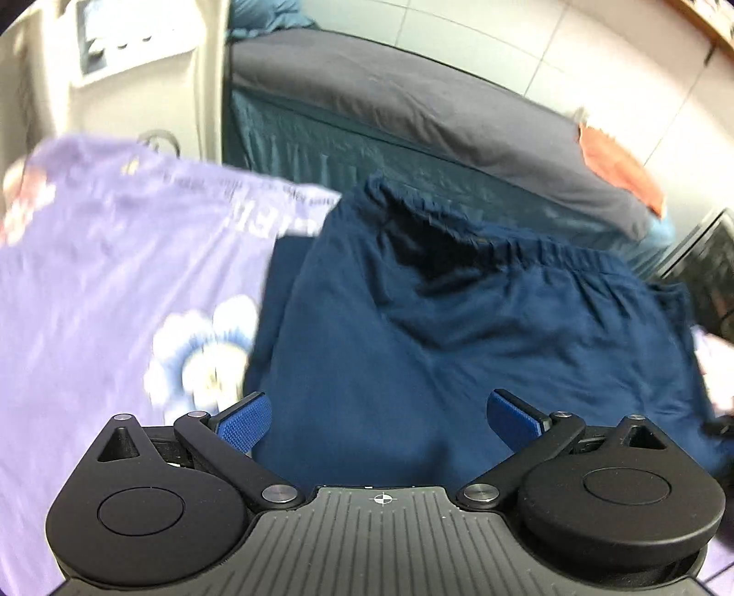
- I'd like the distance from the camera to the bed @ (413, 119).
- 74.7 cm, roughly.
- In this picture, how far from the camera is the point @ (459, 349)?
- That's 26.4 cm.
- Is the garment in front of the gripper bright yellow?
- No, it's navy blue.
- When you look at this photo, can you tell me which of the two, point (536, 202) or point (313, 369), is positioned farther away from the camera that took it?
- Probably point (536, 202).
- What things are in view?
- A navy garment, a lilac floral sheet, a grey cushioned surface, a tiled wall, an orange item and a black gripper.
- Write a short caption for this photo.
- A gripper reaches toward a dark piece of clothing laid on a floral sheet.
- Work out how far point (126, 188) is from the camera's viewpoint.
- Roughly 36.7 cm.
